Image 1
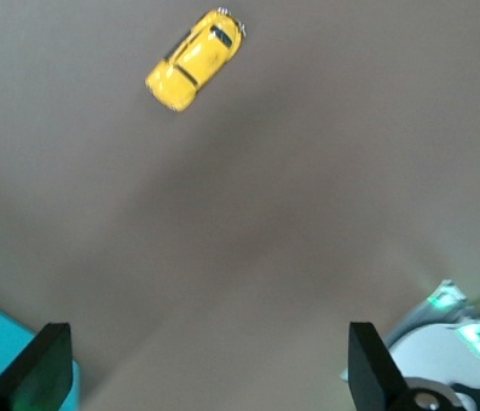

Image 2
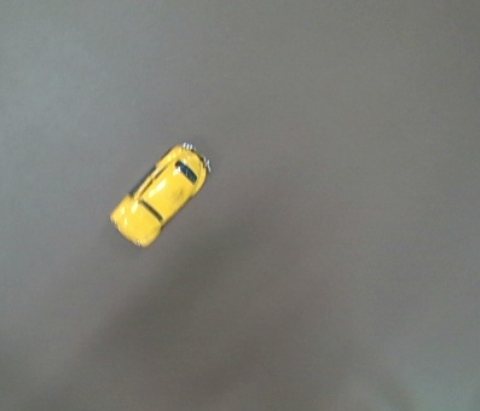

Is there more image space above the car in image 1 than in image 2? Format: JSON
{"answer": "no"}
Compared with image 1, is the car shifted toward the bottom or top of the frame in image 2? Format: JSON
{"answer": "bottom"}
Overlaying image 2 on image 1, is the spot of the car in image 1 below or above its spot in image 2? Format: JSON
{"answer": "above"}
